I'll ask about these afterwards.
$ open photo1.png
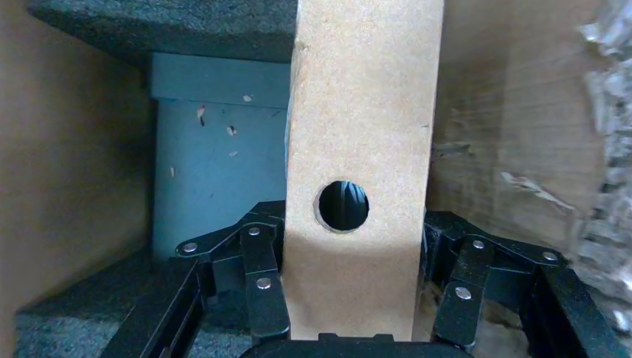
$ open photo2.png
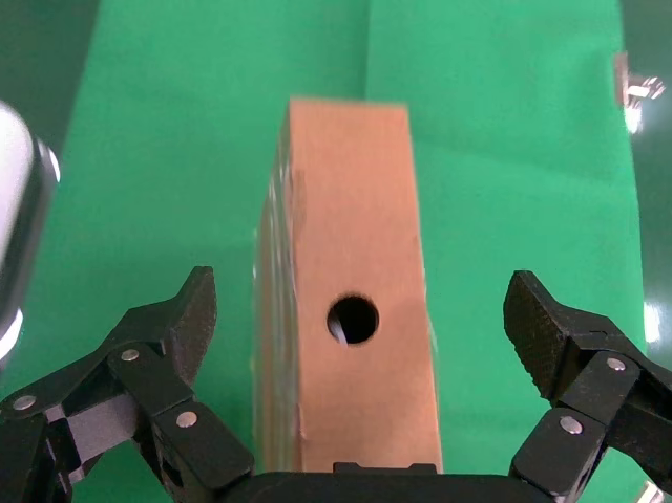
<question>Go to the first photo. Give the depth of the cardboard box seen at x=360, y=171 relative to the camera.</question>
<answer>Approx. 11.6 centimetres</answer>
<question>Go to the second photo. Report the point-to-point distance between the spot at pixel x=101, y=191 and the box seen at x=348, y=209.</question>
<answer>Approx. 31.5 centimetres</answer>
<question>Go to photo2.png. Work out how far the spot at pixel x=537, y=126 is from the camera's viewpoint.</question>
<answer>Approx. 51.0 centimetres</answer>
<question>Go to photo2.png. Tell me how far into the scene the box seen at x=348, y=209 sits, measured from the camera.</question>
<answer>Approx. 18.0 centimetres</answer>
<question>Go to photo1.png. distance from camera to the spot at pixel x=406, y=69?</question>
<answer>Approx. 11.1 centimetres</answer>
